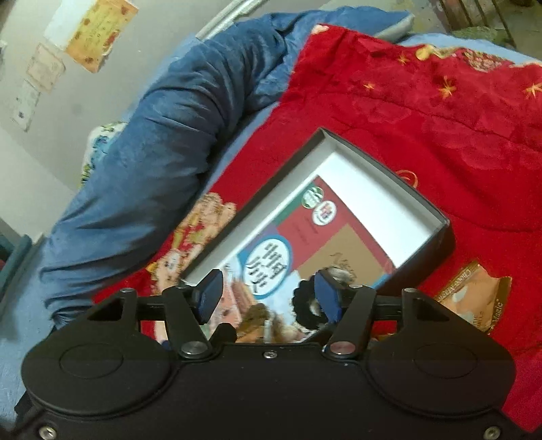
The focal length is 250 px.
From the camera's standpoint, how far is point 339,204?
0.267 meters

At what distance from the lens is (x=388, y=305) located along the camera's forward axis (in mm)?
79

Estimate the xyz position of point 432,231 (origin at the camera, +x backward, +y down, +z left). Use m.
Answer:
(-0.176, 0.015, -0.133)

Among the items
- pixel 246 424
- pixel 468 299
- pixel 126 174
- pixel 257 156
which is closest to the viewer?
pixel 246 424

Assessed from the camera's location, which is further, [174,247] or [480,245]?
[174,247]

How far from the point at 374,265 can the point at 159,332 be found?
400 millimetres

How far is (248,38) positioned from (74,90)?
965 mm

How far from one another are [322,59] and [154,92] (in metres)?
0.427

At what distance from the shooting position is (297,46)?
60.0cm

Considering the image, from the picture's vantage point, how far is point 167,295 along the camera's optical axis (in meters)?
0.086

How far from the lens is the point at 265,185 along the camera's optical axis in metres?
0.338

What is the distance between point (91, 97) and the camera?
0.918 m

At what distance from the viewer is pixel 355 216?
243 millimetres

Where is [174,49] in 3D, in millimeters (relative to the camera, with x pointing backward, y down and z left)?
(-884, -717, 414)

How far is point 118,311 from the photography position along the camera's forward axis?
0.073 metres

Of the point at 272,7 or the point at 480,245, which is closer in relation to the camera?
the point at 480,245

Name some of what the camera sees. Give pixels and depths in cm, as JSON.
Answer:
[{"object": "history book", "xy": [305, 244], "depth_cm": 27.5}, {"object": "rolled blue quilt", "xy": [163, 162], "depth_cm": 58.4}, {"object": "orange snack packet", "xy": [474, 298], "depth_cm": 10.1}, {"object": "red blanket", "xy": [423, 102], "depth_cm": 24.9}, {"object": "brown scrunchie", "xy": [261, 322], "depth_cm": 21.6}]

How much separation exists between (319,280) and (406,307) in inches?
1.98
